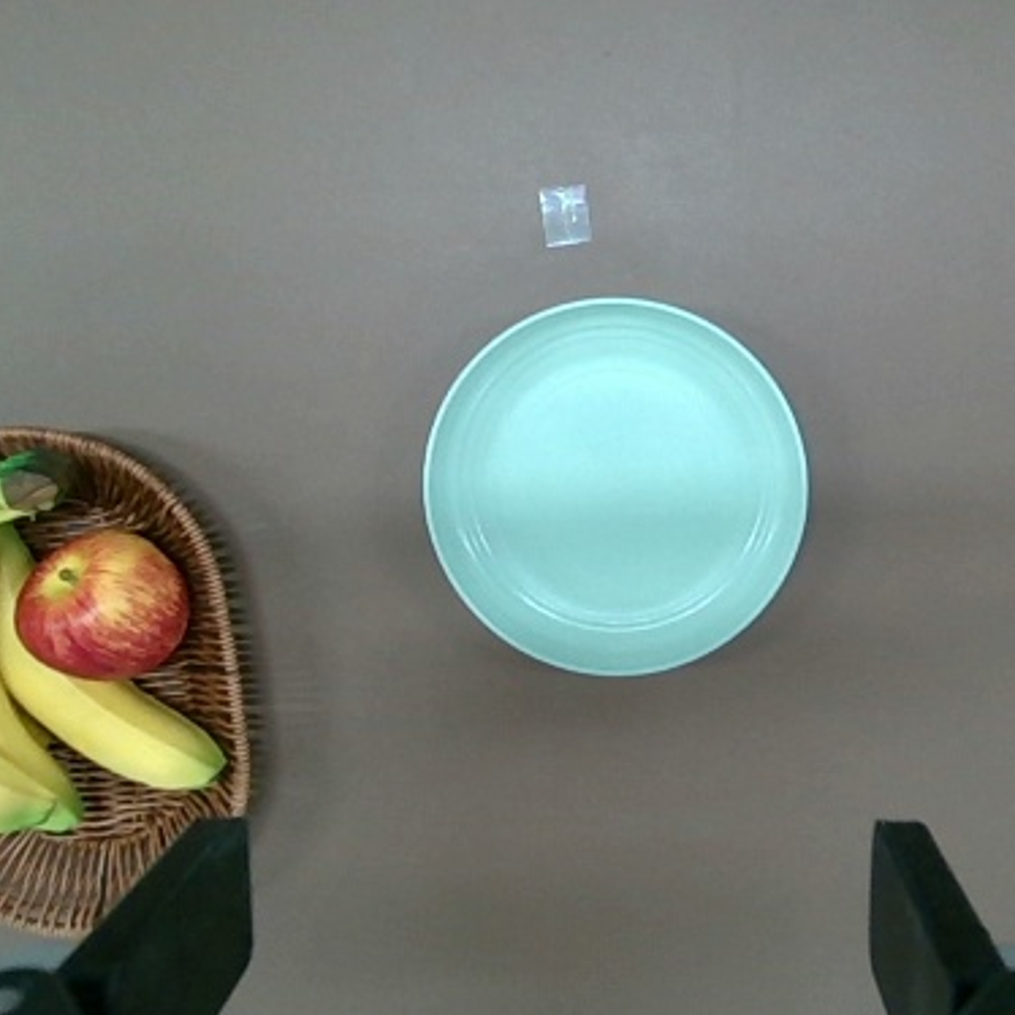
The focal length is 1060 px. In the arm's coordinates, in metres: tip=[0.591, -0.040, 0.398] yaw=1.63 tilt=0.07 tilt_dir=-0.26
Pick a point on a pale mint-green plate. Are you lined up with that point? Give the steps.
Pale mint-green plate: pixel (617, 487)
Spot straight below the gripper: (627, 447)
Offset right in the image ≈ -0.006 m
Offset up in the image ≈ -0.022 m
Image right, in the arm's axes = (cos(yaw), sin(yaw)) = (cos(1.63), sin(1.63)) = (-0.059, 0.998)
Image up, in the arm's axes = (-sin(yaw), cos(yaw)) = (-0.998, -0.059)
Move = offset right × image right + offset up × image up = -0.006 × (-0.059, 0.998) + (-0.022) × (-0.998, -0.059) = (0.022, -0.005) m
Target = tip + move = (0.591, -0.040) + (0.022, -0.005) = (0.613, -0.045) m
Distance to move = √(0.022² + (-0.005)²) = 0.023 m
Lined up (within 0.02 m)? 0.023 ≥ 0.02, so no
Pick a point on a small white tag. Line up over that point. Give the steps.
Small white tag: pixel (563, 215)
Spot straight below the gripper: (627, 447)
Offset right in the image ≈ -0.032 m
Offset up in the image ≈ 0.121 m
Image right, in the arm's axes = (cos(yaw), sin(yaw)) = (cos(1.63), sin(1.63)) = (-0.059, 0.998)
Image up, in the arm's axes = (-sin(yaw), cos(yaw)) = (-0.998, -0.059)
Move = offset right × image right + offset up × image up = -0.032 × (-0.059, 0.998) + 0.121 × (-0.998, -0.059) = (-0.119, -0.039) m
Target = tip + move = (0.591, -0.040) + (-0.119, -0.039) = (0.472, -0.079) m
Distance to move = √((-0.119)² + (-0.039)²) = 0.125 m
Lined up already (within 0.02 m)? 0.125 ≥ 0.02, so no
